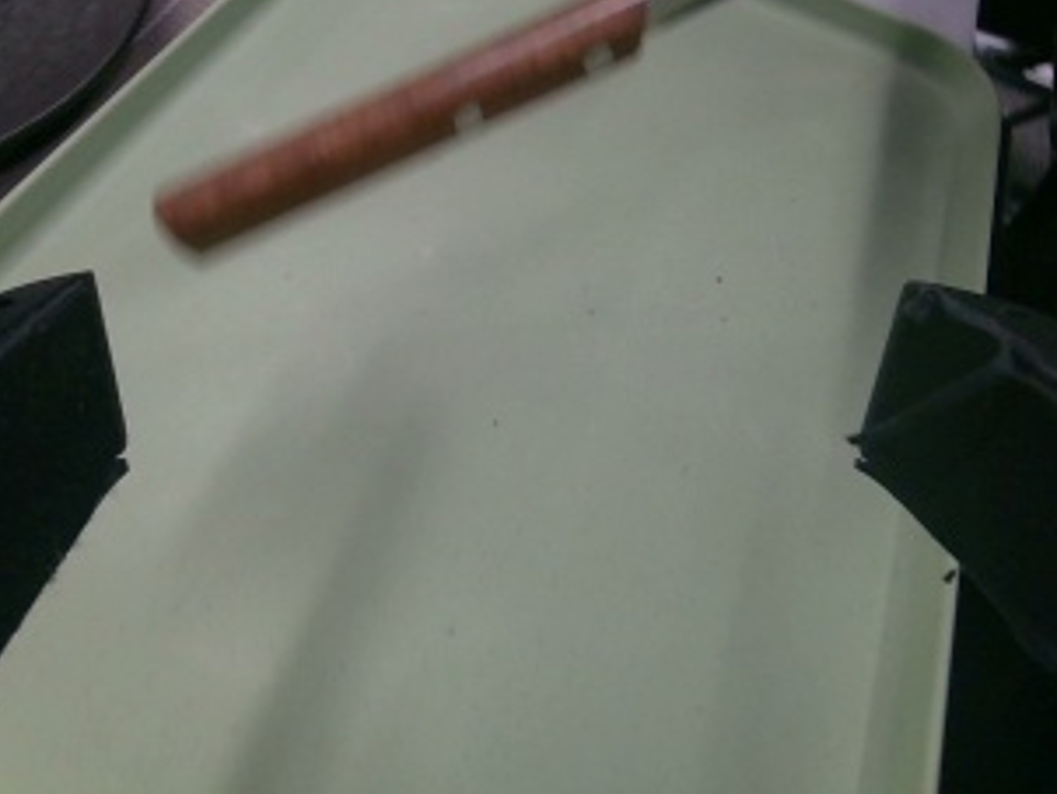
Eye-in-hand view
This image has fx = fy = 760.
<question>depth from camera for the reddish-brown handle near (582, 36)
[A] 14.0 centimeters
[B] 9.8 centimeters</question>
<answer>[A]</answer>
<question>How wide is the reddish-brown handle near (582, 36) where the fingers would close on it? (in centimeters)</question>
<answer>1.2 centimeters.</answer>
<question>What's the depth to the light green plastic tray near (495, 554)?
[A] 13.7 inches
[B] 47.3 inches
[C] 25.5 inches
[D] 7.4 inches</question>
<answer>[D]</answer>
